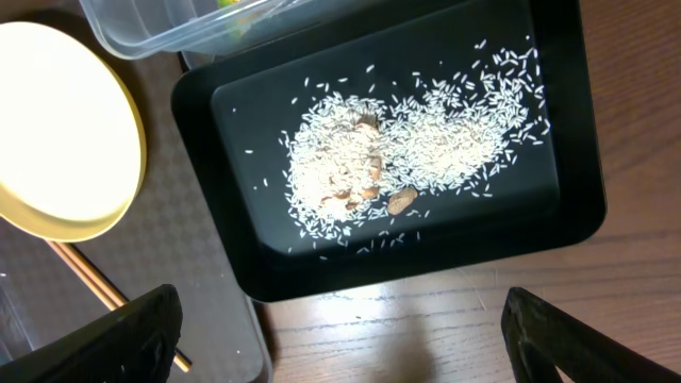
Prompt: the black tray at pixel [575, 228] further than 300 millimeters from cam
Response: No

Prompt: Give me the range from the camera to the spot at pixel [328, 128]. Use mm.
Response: 272

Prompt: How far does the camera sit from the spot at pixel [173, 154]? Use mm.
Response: 300

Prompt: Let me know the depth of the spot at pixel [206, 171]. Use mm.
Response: 271

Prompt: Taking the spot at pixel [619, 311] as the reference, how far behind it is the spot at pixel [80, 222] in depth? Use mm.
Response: 50

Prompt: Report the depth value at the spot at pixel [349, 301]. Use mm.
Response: 313

